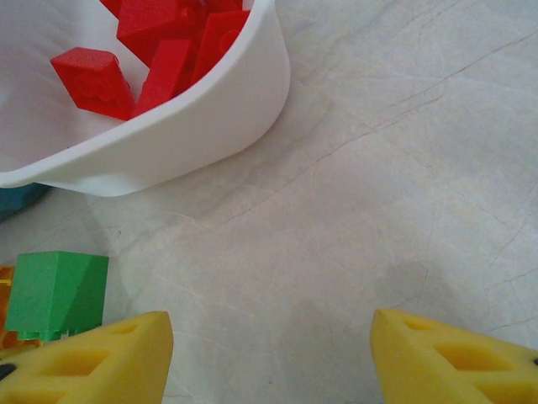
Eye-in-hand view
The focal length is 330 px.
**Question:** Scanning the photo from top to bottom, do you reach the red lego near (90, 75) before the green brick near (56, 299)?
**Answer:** yes

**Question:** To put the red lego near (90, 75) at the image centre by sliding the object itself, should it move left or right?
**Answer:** right

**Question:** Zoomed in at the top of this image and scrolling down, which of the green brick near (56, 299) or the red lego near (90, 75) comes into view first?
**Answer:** the red lego

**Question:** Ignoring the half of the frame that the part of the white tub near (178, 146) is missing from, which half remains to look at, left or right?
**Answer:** left

